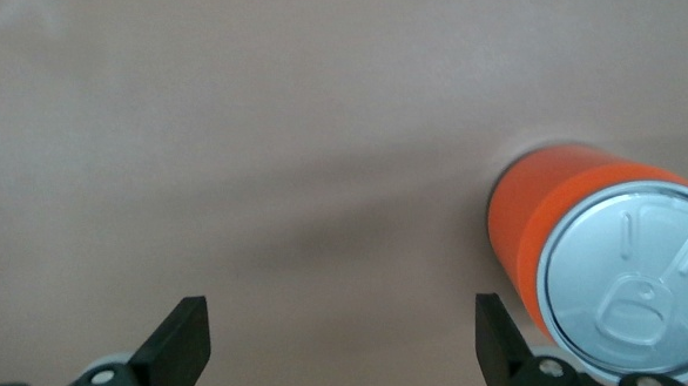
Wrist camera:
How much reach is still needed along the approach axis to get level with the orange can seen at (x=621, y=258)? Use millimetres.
About 181 millimetres along the axis.
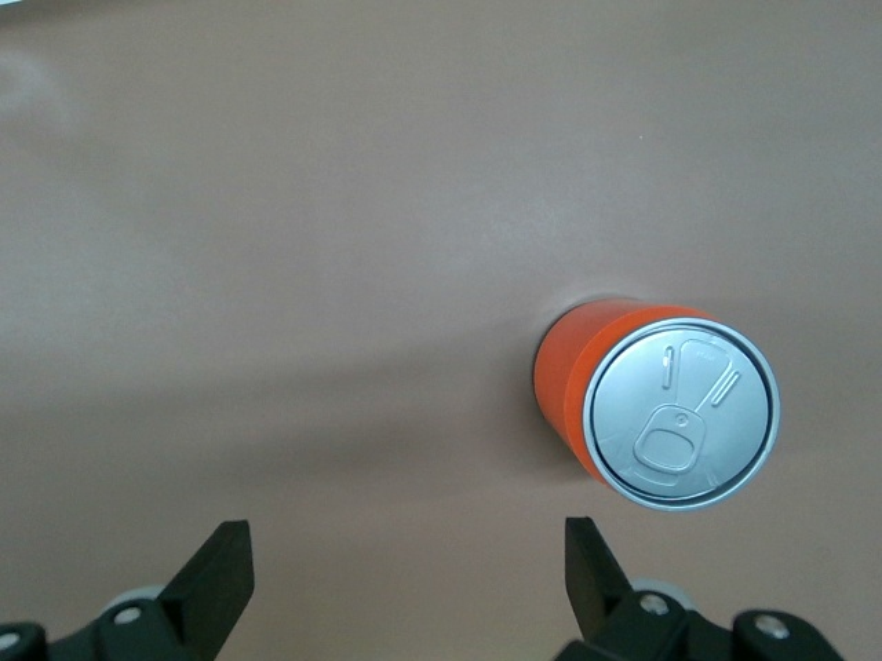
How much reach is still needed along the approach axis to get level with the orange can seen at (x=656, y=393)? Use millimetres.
About 277 millimetres along the axis.
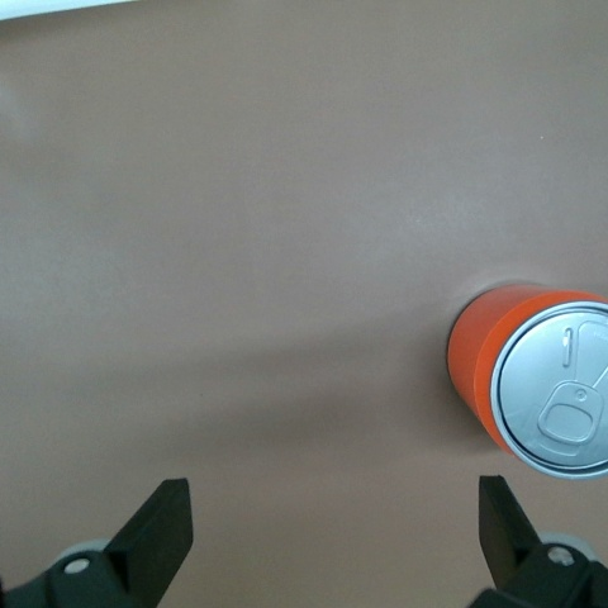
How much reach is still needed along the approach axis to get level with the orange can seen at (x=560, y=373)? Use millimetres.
About 278 millimetres along the axis.
